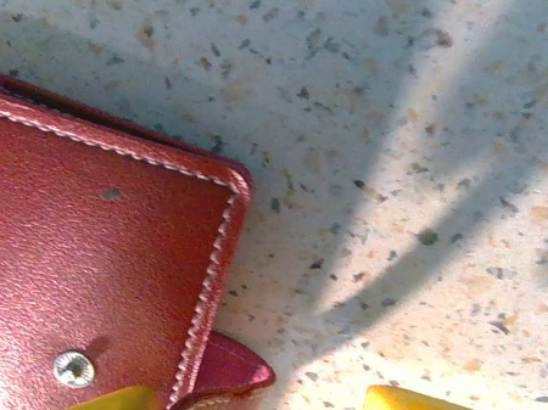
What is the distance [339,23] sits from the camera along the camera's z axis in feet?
0.289

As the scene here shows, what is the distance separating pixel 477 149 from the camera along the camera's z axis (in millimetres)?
90

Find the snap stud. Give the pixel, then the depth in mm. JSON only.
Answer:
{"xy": [73, 368], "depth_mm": 99}

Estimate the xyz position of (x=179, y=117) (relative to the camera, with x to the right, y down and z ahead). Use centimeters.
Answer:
(-1.9, -1.8, 9.8)

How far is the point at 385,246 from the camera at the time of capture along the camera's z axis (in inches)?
3.85

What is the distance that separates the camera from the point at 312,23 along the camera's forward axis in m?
0.089

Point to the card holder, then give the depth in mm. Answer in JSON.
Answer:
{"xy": [45, 241], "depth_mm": 92}

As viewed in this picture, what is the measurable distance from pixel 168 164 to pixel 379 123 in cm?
4.0

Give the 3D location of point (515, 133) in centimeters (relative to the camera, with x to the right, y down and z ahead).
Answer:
(4.3, -1.3, 8.8)

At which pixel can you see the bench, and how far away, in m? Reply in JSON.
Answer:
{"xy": [447, 119], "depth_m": 0.089}

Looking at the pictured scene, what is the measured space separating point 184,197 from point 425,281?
5.2 cm

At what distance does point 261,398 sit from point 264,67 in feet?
0.232

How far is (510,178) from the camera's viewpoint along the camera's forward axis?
0.090 metres

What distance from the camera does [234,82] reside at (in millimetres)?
94

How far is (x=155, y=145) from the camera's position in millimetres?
86

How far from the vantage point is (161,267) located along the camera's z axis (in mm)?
92

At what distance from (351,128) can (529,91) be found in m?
0.031
